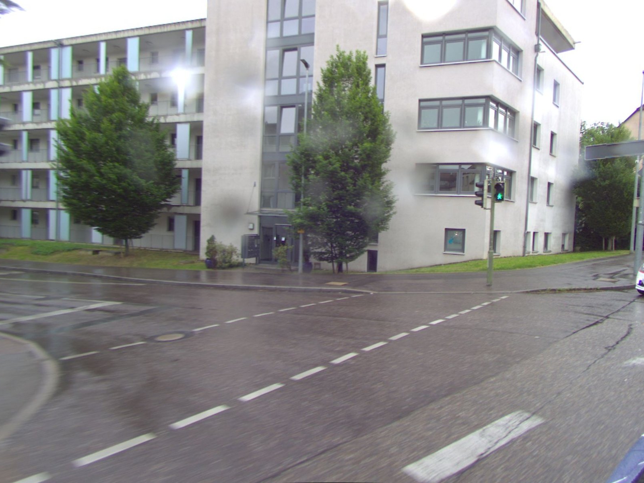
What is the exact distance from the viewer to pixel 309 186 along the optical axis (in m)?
15.7

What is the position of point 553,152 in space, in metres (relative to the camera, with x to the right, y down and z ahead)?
(13.65, -5.06, 23.09)

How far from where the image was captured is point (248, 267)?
19.4 meters

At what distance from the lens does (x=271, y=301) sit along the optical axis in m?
10.1

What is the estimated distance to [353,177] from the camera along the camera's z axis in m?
15.0

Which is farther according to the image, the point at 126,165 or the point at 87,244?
the point at 87,244

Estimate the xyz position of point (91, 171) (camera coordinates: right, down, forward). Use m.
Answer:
(-11.46, -3.37, 20.21)

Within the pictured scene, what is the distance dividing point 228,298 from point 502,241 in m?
13.4

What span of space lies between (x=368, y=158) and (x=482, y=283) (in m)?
6.43

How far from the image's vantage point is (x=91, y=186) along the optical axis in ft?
67.3

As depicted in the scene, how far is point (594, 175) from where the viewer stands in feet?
77.9

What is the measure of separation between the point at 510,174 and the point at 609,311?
42.9 ft

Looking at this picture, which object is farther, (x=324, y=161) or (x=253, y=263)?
(x=253, y=263)

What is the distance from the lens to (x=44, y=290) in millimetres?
13602

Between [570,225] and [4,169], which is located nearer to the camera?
[570,225]

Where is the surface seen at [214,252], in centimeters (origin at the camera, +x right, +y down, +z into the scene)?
(-517, 51, 1942)

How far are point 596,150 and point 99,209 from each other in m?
23.3

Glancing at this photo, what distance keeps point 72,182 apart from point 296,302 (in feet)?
57.0

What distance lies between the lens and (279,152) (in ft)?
69.8

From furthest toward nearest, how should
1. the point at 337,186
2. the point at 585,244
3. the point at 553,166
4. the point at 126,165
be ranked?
the point at 585,244 → the point at 553,166 → the point at 126,165 → the point at 337,186

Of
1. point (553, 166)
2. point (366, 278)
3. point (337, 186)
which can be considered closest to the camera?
point (366, 278)

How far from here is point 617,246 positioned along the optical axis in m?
24.5

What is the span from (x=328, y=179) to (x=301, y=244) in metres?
2.84
